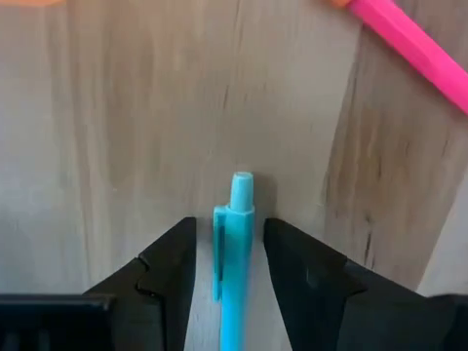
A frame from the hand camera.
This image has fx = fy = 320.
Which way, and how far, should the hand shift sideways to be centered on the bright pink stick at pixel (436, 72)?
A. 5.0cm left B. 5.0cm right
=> B
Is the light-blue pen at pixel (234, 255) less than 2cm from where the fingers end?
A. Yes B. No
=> A
